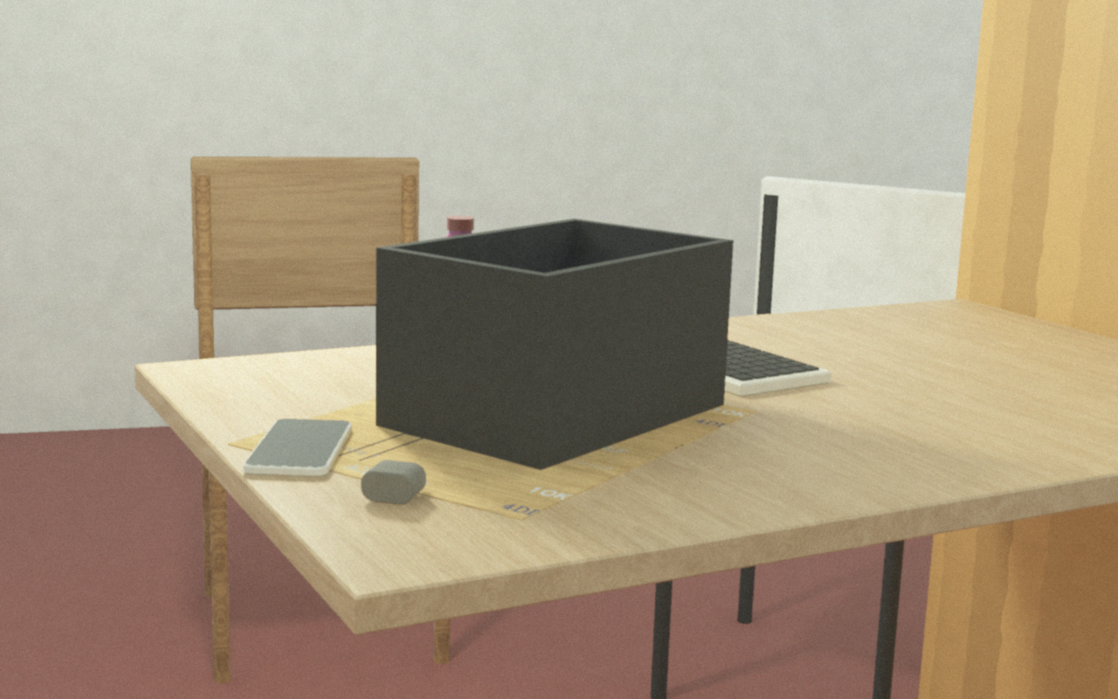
The distance separating the phone @ (299, 447) and the plug @ (393, 481) is roughly 0.15 m.
The estimated depth of the phone @ (299, 447) from the camera is 1.27 m.
The straight-line distance between the spot at (206, 343) and the spot at (1066, 653) is 1.59 m.
The front-to-back separation from the plug @ (393, 481) back to the spot at (1066, 653) is 0.84 m.
Measured from the camera, the spot at (206, 343) is 2.72 m away.
Measured from the camera, the farther of the spot at (524, 16) and the spot at (624, 395) is the spot at (524, 16).
The camera sees the spot at (410, 343) at a depth of 1.33 m.
